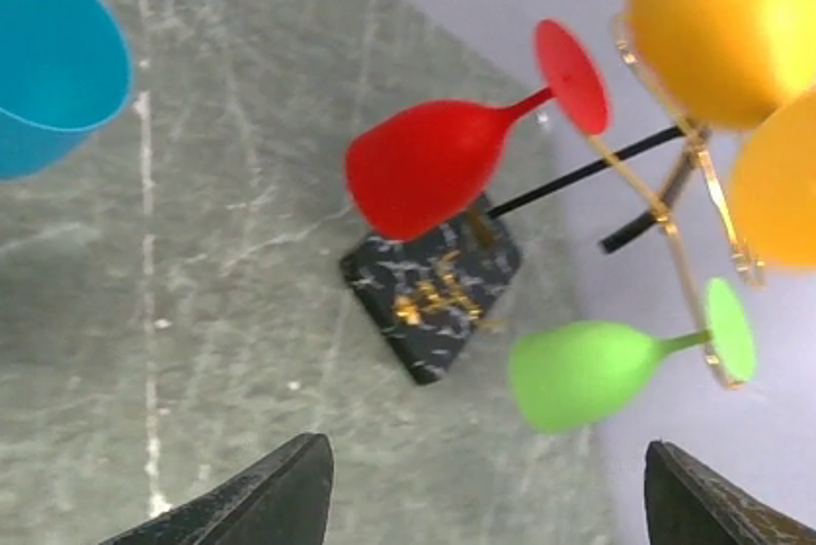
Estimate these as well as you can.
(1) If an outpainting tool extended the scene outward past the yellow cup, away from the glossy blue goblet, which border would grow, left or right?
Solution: right
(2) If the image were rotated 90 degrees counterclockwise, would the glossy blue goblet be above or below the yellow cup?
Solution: below
